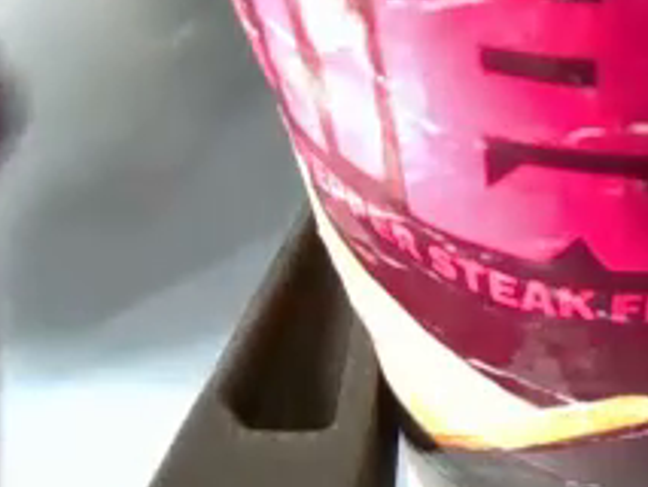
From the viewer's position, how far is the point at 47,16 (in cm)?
34.0

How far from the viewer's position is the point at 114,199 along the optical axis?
11.49 inches

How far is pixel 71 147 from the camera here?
1.005 ft

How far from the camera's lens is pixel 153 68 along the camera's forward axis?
0.32 m

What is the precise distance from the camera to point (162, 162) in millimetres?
295

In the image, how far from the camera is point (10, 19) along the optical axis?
1.124ft

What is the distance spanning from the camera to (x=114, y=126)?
307 mm
